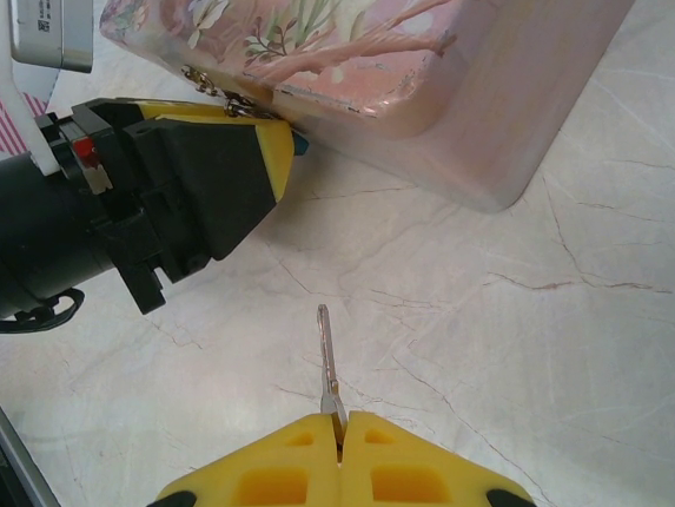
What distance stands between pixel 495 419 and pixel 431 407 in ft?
0.082

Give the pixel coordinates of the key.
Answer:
(325, 360)

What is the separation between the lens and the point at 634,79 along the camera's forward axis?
0.537ft

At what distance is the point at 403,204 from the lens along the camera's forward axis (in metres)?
0.211

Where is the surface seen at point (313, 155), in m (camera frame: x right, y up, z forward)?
(-0.013, 0.054, 0.256)

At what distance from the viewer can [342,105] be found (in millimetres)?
125

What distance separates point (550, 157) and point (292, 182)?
0.137 meters

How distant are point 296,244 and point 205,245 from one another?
6.0 centimetres

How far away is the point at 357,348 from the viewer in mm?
206

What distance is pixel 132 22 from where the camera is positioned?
0.232m

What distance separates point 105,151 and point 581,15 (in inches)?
6.52

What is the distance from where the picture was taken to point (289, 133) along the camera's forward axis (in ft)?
0.716

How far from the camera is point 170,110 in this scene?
0.222m

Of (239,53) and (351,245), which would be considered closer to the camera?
(239,53)

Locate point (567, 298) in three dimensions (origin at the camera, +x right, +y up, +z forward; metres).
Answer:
(0.079, -0.016, 0.158)

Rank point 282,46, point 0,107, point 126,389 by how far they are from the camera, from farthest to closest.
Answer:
1. point 0,107
2. point 126,389
3. point 282,46

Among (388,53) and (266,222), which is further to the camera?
(266,222)

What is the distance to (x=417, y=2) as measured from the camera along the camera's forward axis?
117mm
